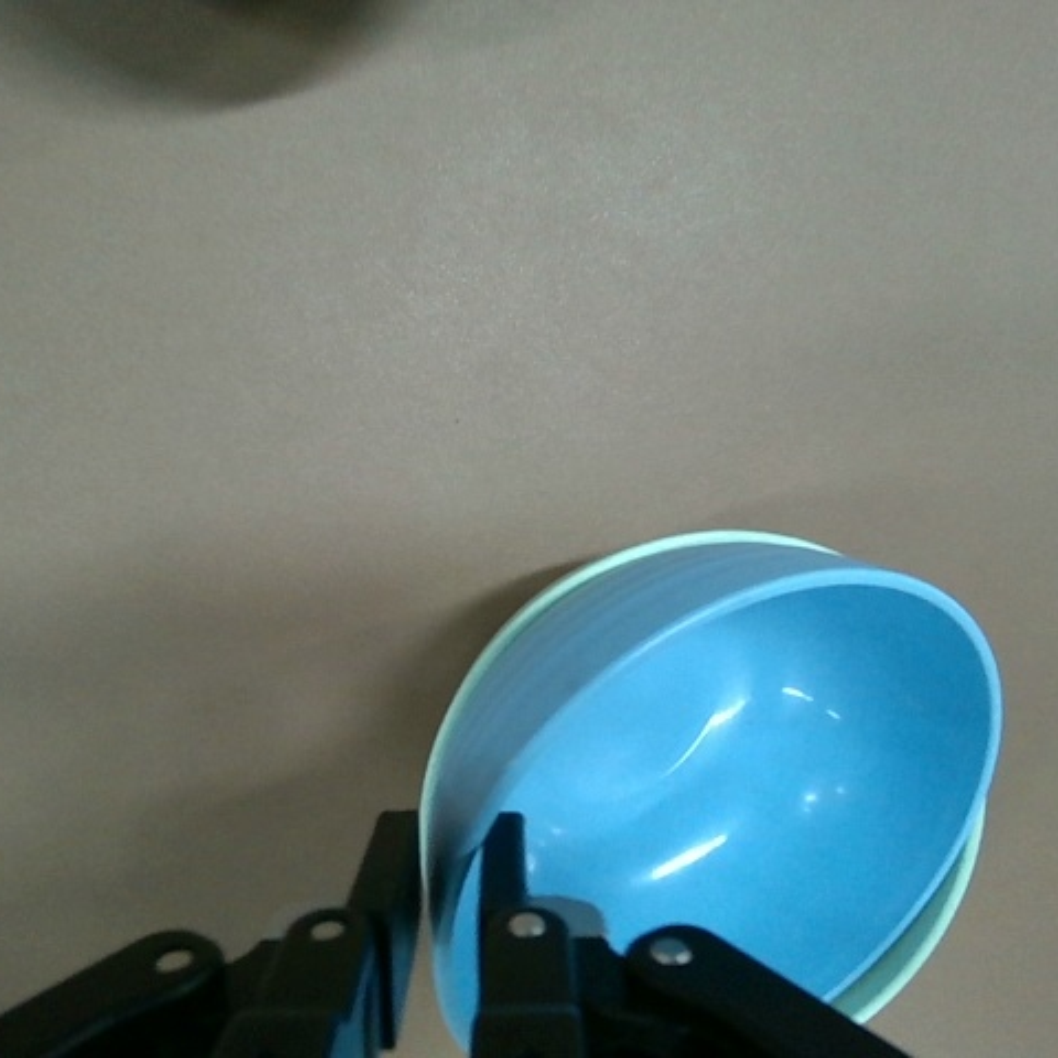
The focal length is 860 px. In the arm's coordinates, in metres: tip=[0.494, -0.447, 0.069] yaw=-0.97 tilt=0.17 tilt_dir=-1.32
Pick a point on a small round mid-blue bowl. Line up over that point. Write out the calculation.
Small round mid-blue bowl: at (761, 772)
Where the gripper would land: (451, 861)
Gap right in the picture ~ 0.089 m
Gap up in the picture ~ -0.012 m (measured parallel to the ground, though from here the point appears above the landing spot)
Picture right, in the arm's axes = (cos(yaw), sin(yaw)) = (cos(-0.97), sin(-0.97)) = (0.565, -0.825)
Picture up, in the arm's axes = (-sin(yaw), cos(yaw)) = (0.825, 0.565)
Move = gap right * picture right + gap up * picture up = 0.089 * (0.565, -0.825) + (-0.012) * (0.825, 0.565) = (0.040, -0.080) m
Target = tip + move = (0.494, -0.447) + (0.040, -0.080) = (0.534, -0.527) m
Length of the move = sqrt(0.040**2 + (-0.080)**2) = 0.089 m
Already lined up (within 0.02 m)? 0.089 >= 0.02, so no
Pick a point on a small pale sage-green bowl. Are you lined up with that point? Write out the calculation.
Small pale sage-green bowl: at (926, 937)
Where the gripper would land: (451, 861)
Gap right in the picture ~ 0.122 m
Gap up in the picture ~ -0.048 m
Picture right, in the arm's axes = (cos(yaw), sin(yaw)) = (cos(-0.97), sin(-0.97)) = (0.565, -0.825)
Picture up, in the arm's axes = (-sin(yaw), cos(yaw)) = (0.825, 0.565)
Move = gap right * picture right + gap up * picture up = 0.122 * (0.565, -0.825) + (-0.048) * (0.825, 0.565) = (0.029, -0.128) m
Target = tip + move = (0.494, -0.447) + (0.029, -0.128) = (0.523, -0.575) m
Length of the move = sqrt(0.029**2 + (-0.128)**2) = 0.131 m
Lined up (within 0.02 m)? 0.131 >= 0.02, so no
